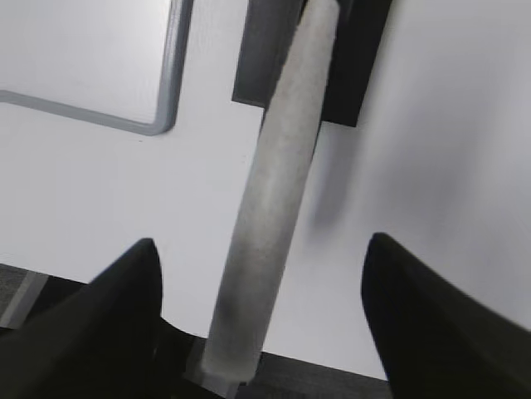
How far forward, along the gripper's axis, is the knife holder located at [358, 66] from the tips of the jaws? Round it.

6 in.

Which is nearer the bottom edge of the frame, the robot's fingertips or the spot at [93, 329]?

The spot at [93, 329].

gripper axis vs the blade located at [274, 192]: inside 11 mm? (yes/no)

No.

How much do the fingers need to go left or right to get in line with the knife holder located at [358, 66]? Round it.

2 in to the right.

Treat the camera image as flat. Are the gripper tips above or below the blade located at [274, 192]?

Below.

